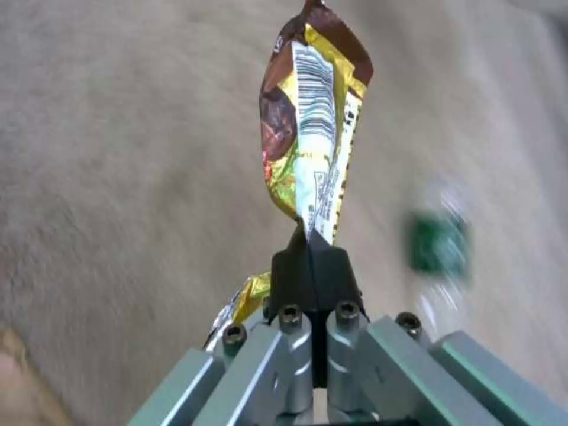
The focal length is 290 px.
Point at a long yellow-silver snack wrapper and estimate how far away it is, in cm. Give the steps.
Pixel: (318, 74)
Edge pixels: (260, 108), (354, 129)
Apparent size = sqrt((354 - 260)^2 + (129 - 108)^2) = 96 px
Real size ≈ 5.4 cm
Distance from the camera = focal length * real size / apparent size = 290 * 5.4 / 96 = 16.3 cm
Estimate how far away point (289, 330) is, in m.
0.099
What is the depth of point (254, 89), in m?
0.298
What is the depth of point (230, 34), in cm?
29.1
